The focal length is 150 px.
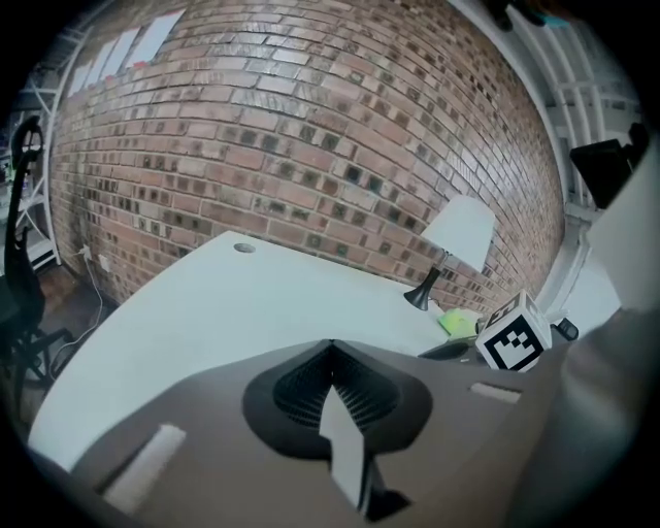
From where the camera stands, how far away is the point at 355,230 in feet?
1.655

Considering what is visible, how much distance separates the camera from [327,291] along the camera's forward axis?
1.160ft

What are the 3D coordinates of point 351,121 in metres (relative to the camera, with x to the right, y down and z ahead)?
(0.063, -0.414, 0.356)

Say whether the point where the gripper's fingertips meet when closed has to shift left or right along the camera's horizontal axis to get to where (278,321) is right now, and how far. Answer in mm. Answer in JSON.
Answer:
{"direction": "left", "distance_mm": 85}

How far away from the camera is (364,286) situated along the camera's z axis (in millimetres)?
452

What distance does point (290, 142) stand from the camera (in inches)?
14.41

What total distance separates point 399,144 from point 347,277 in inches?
17.96

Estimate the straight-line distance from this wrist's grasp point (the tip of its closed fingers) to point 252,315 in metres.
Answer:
0.163

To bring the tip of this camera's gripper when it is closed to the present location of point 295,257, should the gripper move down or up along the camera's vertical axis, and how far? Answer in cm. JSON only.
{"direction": "up", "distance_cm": 7.1}

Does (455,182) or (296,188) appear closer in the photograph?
(296,188)

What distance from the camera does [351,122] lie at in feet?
1.172

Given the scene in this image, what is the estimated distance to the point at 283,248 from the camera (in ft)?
1.561

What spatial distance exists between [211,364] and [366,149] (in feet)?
1.898

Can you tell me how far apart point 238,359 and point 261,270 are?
0.206m

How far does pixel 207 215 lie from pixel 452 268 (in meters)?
1.027

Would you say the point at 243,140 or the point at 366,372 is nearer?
the point at 366,372

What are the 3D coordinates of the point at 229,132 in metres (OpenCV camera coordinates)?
(-0.288, -0.379, 0.322)

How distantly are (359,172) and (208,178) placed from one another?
46.1cm

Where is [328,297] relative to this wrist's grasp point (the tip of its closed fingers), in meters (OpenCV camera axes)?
(-0.010, 0.021, 0.223)

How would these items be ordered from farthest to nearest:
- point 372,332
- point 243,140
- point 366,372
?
1. point 243,140
2. point 372,332
3. point 366,372

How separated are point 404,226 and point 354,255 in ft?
0.697

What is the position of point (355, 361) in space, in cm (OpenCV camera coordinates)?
(1.3, 5.1, 7.2)

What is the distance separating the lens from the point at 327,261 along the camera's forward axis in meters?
0.513

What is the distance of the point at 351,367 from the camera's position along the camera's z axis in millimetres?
75

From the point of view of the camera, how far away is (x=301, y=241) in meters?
0.497

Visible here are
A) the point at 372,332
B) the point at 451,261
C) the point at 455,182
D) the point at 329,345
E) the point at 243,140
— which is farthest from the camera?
the point at 451,261

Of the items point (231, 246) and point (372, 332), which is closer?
point (372, 332)
